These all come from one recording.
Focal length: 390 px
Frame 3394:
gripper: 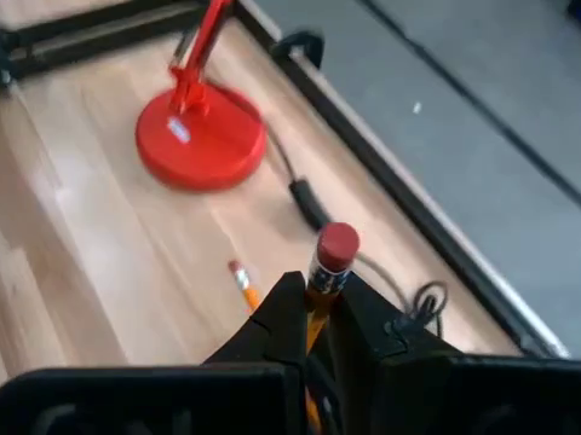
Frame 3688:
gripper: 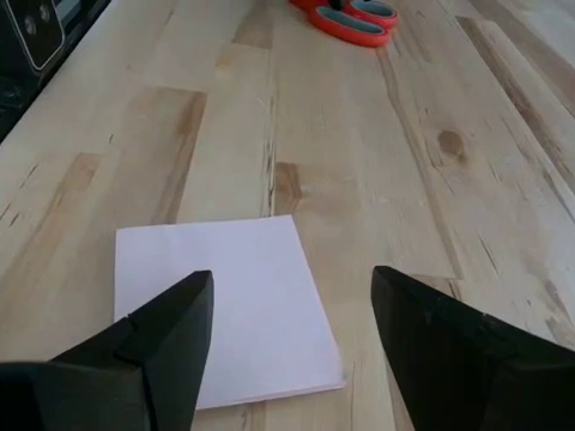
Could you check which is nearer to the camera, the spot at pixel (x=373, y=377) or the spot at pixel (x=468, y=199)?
The spot at pixel (x=373, y=377).
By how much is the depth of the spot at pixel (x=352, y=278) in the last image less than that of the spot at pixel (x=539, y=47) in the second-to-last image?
195.2 centimeters.
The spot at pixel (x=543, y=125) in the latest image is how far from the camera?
28.3 centimeters.
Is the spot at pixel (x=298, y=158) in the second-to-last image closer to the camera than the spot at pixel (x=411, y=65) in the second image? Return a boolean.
False
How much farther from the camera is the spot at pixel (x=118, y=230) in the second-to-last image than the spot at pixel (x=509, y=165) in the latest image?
14.8 centimeters.
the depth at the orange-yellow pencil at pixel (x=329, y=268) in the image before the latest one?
8.0 centimeters.
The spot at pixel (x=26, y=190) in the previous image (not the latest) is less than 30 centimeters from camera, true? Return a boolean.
False
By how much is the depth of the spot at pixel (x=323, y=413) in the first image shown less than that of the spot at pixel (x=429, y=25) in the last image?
5.8 centimeters.
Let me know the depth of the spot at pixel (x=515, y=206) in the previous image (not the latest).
160.3 centimeters.
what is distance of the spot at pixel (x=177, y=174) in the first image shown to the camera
40.8 centimeters.
